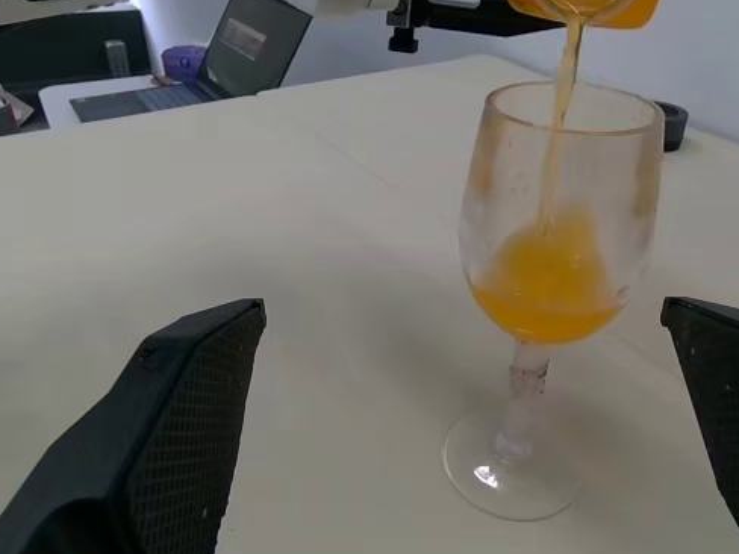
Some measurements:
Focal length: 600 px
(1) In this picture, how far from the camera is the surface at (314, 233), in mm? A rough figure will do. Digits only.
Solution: 455
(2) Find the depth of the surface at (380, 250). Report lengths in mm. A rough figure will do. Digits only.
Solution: 433
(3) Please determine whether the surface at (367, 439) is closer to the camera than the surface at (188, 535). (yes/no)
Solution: No
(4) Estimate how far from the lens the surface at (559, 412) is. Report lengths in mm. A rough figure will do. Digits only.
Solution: 302
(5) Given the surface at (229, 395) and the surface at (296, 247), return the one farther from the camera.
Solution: surface at (296, 247)
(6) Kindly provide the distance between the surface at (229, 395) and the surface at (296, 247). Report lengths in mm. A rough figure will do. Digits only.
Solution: 352
